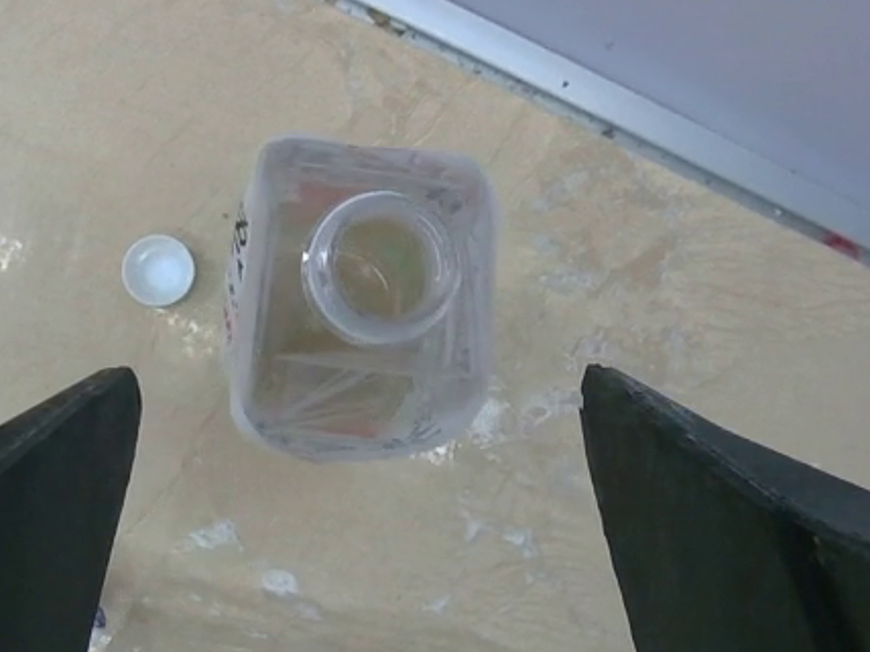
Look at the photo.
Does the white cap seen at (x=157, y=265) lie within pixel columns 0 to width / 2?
yes

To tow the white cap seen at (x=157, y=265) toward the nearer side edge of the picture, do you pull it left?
yes

